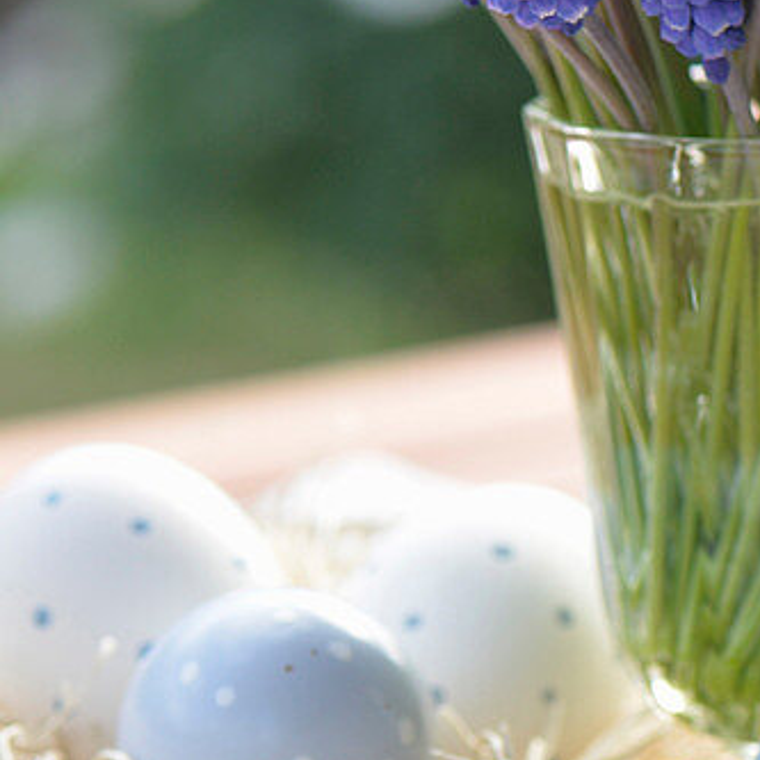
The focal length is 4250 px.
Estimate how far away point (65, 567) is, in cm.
64.2
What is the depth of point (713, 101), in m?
0.623
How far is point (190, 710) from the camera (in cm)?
60.3
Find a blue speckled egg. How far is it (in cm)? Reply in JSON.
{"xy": [275, 704], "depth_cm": 59.9}
